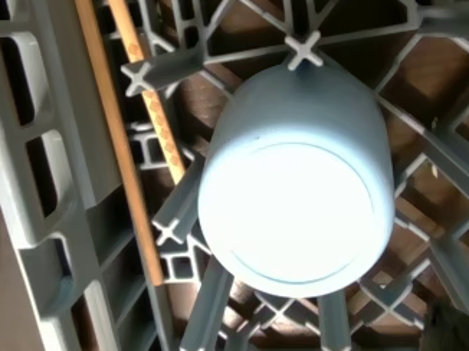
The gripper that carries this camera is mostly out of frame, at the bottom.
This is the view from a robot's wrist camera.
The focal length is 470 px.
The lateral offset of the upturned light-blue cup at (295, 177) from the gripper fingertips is 0.031 meters right.
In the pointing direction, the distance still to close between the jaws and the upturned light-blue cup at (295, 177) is 0.047 meters.
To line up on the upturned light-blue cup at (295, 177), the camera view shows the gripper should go up.
